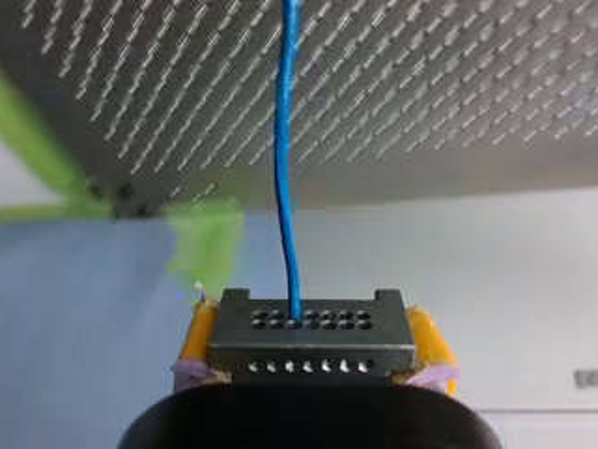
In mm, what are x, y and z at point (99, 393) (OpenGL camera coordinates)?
(-272, -231, -769)

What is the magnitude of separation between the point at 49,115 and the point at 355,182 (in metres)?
0.233

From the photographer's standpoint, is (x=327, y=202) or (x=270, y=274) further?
(x=270, y=274)

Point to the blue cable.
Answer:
[283, 169]

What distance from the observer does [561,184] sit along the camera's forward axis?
0.430 meters

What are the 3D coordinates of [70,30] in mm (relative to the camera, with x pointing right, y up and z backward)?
(-141, 119, -352)

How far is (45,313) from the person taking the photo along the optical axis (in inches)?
27.54

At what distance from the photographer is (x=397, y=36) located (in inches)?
13.23

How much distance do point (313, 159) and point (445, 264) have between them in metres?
0.453

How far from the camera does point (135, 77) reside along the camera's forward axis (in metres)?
0.378

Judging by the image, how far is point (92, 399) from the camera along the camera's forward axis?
0.773 meters

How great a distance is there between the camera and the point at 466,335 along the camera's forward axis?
0.823 meters

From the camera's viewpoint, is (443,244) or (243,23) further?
(443,244)

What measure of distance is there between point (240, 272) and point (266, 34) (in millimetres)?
401

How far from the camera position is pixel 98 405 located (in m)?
0.779

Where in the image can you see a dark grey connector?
(309, 347)

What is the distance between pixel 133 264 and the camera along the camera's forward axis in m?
0.676

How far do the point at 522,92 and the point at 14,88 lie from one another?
34.1cm

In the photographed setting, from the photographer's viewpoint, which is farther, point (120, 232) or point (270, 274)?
point (270, 274)
